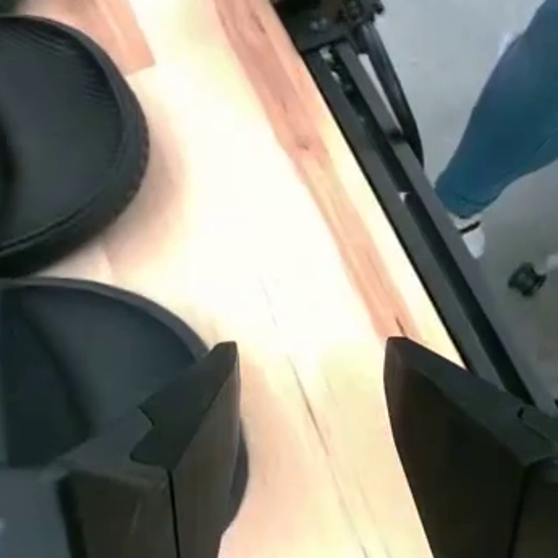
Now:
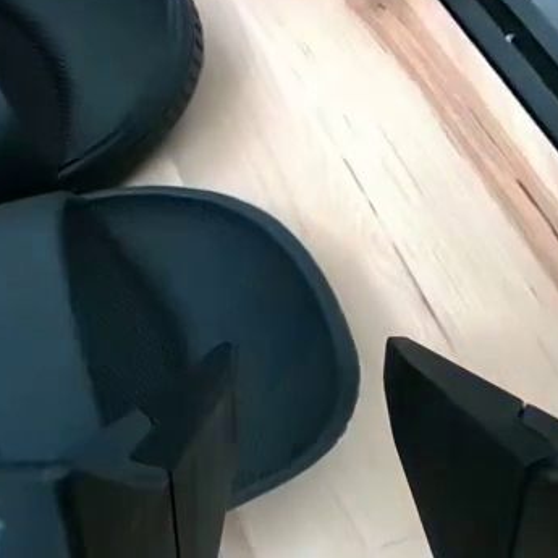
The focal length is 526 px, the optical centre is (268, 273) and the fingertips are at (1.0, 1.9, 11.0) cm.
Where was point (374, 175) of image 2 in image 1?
[280, 294]
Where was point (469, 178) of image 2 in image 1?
[358, 310]
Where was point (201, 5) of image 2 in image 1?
[152, 126]
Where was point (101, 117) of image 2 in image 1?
[43, 210]
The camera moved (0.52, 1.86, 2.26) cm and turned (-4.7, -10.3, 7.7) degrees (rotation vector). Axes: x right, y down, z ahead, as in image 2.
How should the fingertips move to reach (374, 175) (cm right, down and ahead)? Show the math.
In image 1: (280, 294)
Lens distortion: small
With the camera's turn undone = (280, 294) rotated by (4.7, 10.3, -7.7) degrees = (376, 243)
Parallax in y = 243 - 175 = 68 px
Pixels from centre = 243 - 273 = -30 px
Depth = (focal length · move down - pixels from centre · move ahead) / parallax = (526 · 1.86 - (-30) · 2.26) / 68 = (978.36 - (-67.8)) / 68 = 1046.16 / 68 = 15.4 cm
Right of the camera = (x - centre x) · depth / focal length = (374 - 268) · 15.4 / 526 = 3.1 cm
Down from the camera = (y - centre y) · depth / focal length = (175 - 273) · 15.4 / 526 = -2.9 cm
From the fingertips = (right, down, depth) - fingertips = (3.1, -2.9, 15.4) - (1.0, 1.9, 11.0) = (2.1, -4.8, 4.4) cm
Between the fingers? no
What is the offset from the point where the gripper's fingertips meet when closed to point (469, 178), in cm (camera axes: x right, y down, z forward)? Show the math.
In image 1: (358, 310)
Lens distortion: small
With the camera's turn undone = (358, 310) rotated by (4.7, 10.3, -7.7) degrees = (461, 248)
Parallax in y = 248 - 178 = 70 px
Pixels from centre = 248 - 273 = -25 px
Depth = (focal length · move down - pixels from centre · move ahead) / parallax = (526 · 1.86 - (-25) · 2.26) / 70 = (978.36 - (-56.5)) / 70 = 1034.86 / 70 = 14.8 cm
Right of the camera = (x - centre x) · depth / focal length = (469 - 268) · 14.8 / 526 = 5.7 cm
Down from the camera = (y - centre y) · depth / focal length = (178 - 273) · 14.8 / 526 = -2.7 cm
From the fingertips = (right, down, depth) - fingertips = (5.7, -2.7, 14.8) - (1.0, 1.9, 11.0) = (4.7, -4.6, 3.8) cm
Between the fingers? no
